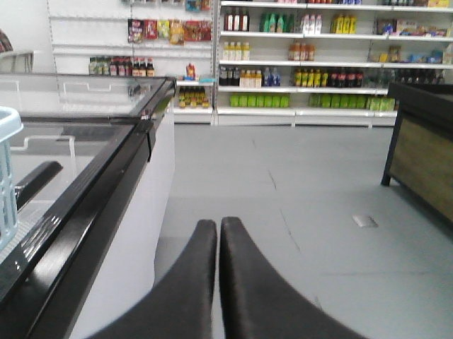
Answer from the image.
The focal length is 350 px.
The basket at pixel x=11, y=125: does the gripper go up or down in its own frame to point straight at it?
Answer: down
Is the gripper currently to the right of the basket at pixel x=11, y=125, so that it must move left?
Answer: Yes
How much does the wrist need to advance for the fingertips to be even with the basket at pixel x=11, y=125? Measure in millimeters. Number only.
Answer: 246
